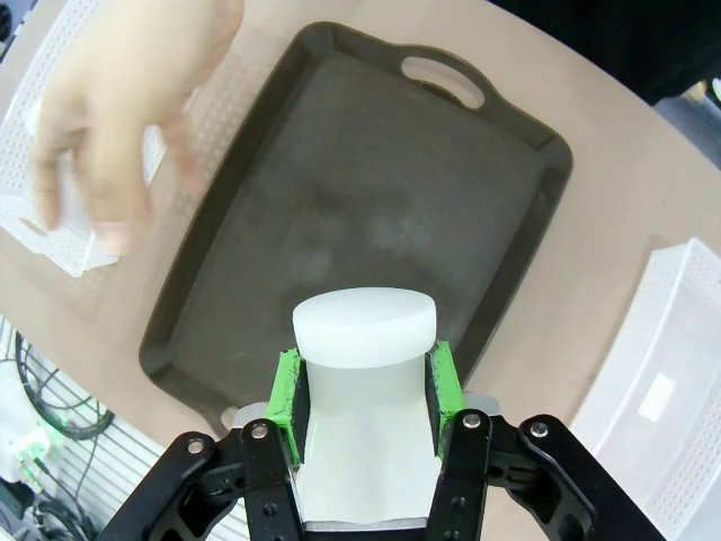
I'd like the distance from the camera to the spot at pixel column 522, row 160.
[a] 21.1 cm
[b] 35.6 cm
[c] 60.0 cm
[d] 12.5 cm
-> b
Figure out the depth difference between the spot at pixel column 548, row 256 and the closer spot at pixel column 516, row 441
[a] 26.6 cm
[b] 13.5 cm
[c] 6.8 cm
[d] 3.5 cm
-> a
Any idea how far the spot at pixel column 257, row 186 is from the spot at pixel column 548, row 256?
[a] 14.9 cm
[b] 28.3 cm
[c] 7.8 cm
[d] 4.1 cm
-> b
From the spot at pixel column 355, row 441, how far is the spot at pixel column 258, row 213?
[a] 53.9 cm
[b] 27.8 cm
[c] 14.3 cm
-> b
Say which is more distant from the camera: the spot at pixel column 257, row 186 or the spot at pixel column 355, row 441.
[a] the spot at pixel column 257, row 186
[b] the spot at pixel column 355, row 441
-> a
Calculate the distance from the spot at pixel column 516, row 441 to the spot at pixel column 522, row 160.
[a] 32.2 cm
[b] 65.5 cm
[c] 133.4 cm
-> a
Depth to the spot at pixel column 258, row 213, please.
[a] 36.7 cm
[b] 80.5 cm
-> a
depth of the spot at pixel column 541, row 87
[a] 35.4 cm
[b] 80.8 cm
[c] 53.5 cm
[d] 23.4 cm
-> a
